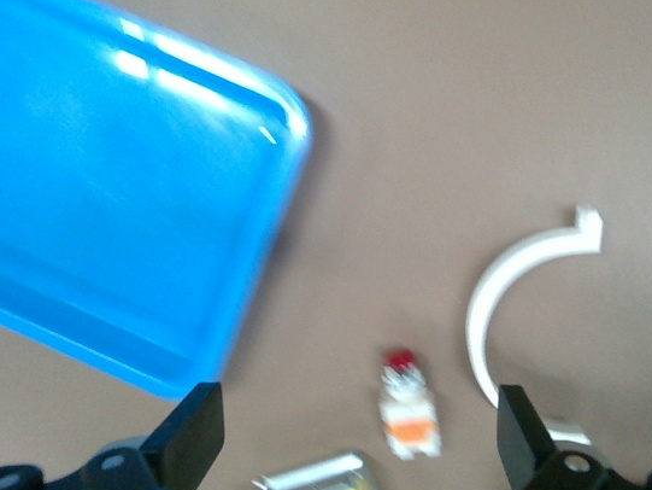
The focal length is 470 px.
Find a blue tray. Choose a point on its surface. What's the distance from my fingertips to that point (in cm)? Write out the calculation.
Where the fingertips would meet: pixel (360, 410), depth ≈ 16.4 cm
Blue tray: pixel (153, 152), depth ≈ 37.2 cm
Forward = object depth − fingertip depth = 37.2 − 16.4 = 20.8 cm
Right of the fingertips ≈ -17.8 cm
Down from the fingertips ≈ -12.7 cm
Total distance = √(forward² + right² + down²) = √(20.8² + (-17.8)² + (-12.7)²) = 30.2 cm
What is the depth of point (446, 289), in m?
0.371
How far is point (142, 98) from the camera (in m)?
0.367
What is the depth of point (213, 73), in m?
0.334
